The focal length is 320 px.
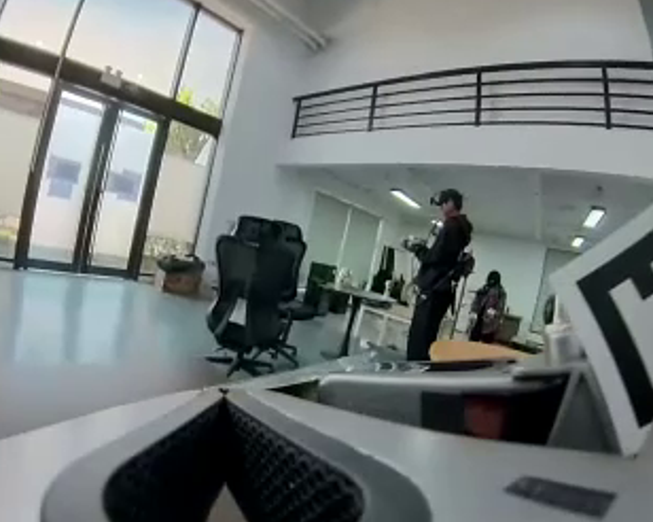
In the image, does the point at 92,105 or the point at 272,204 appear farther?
the point at 272,204

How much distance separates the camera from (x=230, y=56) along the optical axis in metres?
4.63

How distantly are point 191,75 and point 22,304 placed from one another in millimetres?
4035

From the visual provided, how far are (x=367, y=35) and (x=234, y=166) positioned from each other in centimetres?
316.4

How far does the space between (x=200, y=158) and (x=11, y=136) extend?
2783 millimetres

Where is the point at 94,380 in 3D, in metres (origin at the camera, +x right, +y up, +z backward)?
(-1.304, -0.752, -1.503)

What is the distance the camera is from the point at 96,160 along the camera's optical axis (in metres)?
3.31

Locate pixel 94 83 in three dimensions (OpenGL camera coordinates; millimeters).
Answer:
(-2833, 2309, -2999)

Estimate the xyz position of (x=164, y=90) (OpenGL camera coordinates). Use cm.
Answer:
(-222.8, 251.5, -384.7)

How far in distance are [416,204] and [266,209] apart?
2.97 meters

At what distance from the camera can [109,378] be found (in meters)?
1.59

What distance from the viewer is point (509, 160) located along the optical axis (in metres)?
3.64

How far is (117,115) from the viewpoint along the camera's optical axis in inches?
133.60

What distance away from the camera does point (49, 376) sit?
132.9 centimetres

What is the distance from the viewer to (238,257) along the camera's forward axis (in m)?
1.93

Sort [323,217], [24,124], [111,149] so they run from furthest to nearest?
[323,217]
[111,149]
[24,124]

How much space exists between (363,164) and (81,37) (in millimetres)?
4301

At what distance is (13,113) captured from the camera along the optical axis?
7.543ft

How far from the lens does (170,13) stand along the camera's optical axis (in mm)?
3604

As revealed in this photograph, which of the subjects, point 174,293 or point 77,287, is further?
point 174,293

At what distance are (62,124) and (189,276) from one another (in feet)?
8.98

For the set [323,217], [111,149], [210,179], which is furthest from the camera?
[323,217]

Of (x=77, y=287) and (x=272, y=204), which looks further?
(x=272, y=204)
